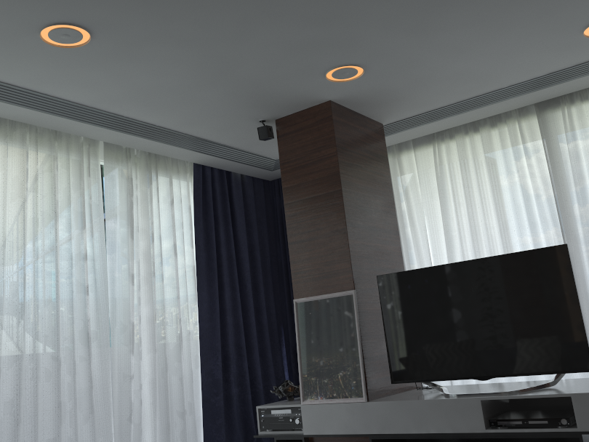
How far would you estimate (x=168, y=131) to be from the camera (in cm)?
479

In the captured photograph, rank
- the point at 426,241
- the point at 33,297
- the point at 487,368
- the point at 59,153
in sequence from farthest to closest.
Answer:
the point at 426,241, the point at 59,153, the point at 33,297, the point at 487,368

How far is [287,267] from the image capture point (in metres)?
6.39

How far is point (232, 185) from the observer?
6071mm

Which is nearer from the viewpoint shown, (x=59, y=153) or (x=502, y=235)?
(x=59, y=153)

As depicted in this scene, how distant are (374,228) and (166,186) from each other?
6.03 ft

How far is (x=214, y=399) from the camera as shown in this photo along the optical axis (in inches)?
211

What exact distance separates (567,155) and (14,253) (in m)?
4.11

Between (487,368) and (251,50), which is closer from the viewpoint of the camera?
(251,50)

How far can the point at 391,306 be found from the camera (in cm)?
428

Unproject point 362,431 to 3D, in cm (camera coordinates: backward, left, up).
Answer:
(-409, -42, -131)

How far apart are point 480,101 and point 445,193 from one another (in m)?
0.95

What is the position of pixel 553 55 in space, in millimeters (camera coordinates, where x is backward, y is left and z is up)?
(-4180, -1700, 1085)

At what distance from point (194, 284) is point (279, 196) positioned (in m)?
1.48

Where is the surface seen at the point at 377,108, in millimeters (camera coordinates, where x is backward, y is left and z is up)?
(-4805, -622, 846)

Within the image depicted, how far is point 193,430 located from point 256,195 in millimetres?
2311

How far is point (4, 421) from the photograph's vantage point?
13.0ft

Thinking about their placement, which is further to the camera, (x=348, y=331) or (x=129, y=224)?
(x=129, y=224)

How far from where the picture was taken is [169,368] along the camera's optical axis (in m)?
5.11

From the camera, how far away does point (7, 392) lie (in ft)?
13.1

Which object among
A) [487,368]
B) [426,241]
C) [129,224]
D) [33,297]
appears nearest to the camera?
[487,368]

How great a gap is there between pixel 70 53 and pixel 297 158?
1.80 m

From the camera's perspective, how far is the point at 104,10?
3053mm
